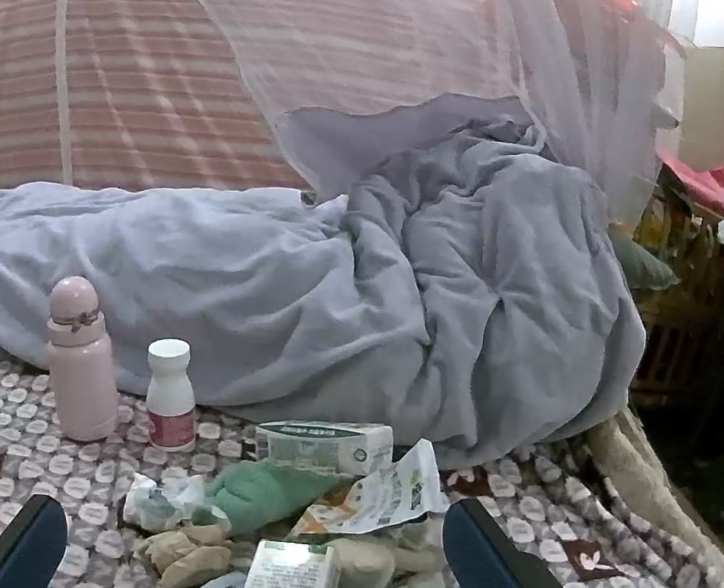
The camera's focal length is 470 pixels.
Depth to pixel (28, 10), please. 1084 mm.
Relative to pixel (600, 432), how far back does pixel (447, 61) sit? 83 mm.
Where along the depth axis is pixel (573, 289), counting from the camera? 453 mm.
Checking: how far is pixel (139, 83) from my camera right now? 1300 mm.
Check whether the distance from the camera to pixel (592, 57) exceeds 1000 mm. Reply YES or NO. NO.
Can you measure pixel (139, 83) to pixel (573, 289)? 1407 mm.
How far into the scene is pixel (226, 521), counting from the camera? 283 mm.
